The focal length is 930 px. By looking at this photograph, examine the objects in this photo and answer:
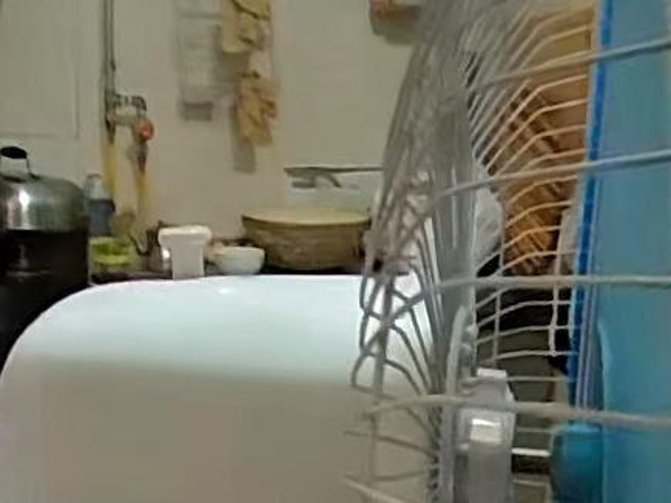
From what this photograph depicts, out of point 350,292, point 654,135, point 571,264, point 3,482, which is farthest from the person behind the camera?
point 571,264

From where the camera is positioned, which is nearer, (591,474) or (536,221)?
(591,474)

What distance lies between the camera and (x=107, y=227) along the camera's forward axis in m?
2.570

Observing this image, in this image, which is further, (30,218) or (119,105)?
(119,105)

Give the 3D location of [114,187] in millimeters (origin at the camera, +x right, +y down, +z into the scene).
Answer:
(-618, -179, 2606)

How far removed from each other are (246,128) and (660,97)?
2.500 metres

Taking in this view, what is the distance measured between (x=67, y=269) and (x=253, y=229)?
1082 mm

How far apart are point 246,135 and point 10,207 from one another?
1.284m

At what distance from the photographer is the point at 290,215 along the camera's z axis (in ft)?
8.494

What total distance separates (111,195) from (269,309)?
7.706ft

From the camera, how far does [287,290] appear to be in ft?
1.063

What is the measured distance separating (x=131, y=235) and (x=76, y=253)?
32.96 inches

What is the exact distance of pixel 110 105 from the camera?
2.705 m

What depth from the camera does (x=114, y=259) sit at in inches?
92.37

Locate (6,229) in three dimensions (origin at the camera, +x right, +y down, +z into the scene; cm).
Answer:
(-59.3, -4.0, 167.7)

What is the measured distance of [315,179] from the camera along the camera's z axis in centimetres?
292.7

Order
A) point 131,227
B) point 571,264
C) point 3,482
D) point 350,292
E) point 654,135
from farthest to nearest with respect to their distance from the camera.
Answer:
point 131,227
point 571,264
point 654,135
point 350,292
point 3,482

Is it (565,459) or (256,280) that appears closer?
(565,459)

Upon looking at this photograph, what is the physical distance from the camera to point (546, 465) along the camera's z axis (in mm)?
289

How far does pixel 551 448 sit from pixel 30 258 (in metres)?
1.537

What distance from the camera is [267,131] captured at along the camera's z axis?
2942 mm

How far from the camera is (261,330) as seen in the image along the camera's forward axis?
32.0 centimetres

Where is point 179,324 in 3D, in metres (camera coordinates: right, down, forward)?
(-0.054, 0.025, 0.320)
